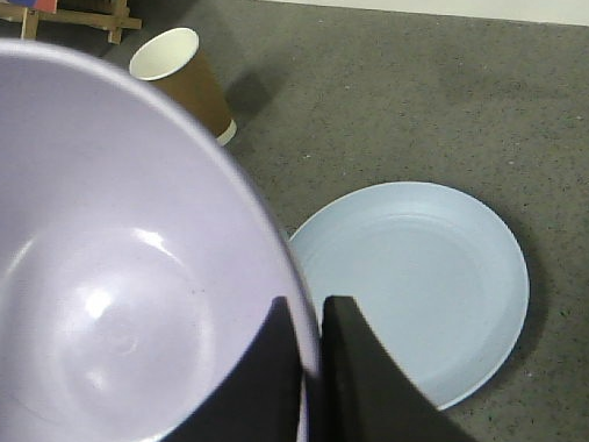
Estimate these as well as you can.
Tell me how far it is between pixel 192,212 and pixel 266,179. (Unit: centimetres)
About 51.4cm.

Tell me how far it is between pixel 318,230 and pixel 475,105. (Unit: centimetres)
About 22.8cm.

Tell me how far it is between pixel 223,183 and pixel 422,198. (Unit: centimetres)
About 42.0cm.

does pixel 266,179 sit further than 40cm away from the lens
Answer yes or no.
yes

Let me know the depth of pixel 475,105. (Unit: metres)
Estimated at 0.616m.

